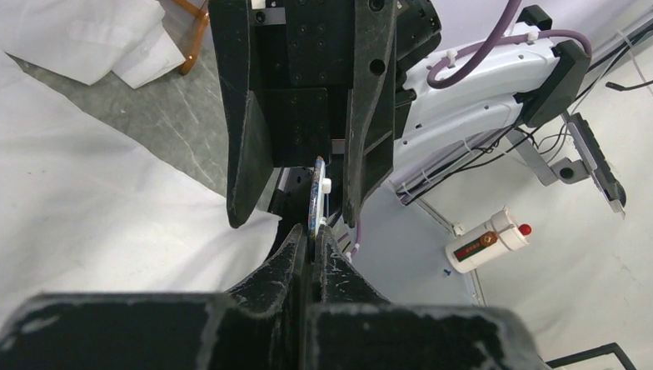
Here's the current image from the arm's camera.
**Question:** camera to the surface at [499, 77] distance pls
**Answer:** 37.0 centimeters

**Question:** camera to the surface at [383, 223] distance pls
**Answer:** 69.6 centimeters

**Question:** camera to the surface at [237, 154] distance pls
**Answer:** 16.8 centimeters

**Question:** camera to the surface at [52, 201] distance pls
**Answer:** 30.4 centimeters

